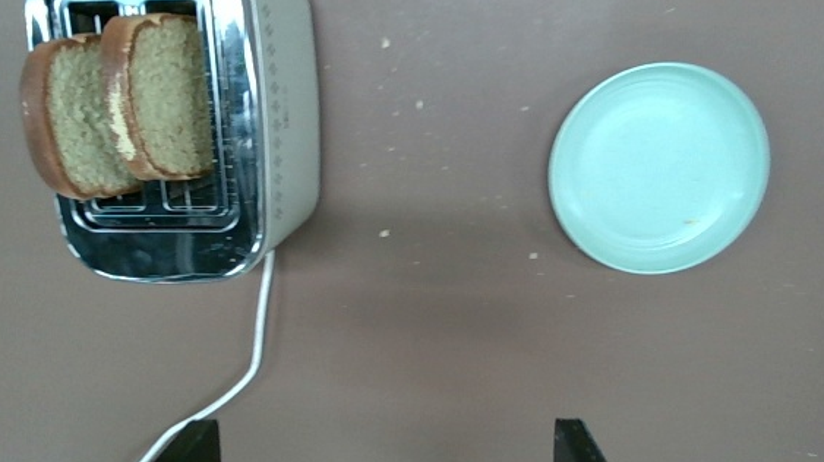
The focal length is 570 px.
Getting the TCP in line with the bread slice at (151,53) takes 15.6 centimeters to the left and 14.5 centimeters up.
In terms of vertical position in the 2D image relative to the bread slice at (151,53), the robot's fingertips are further down.
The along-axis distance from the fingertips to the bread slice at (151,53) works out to 19.2 centimeters.
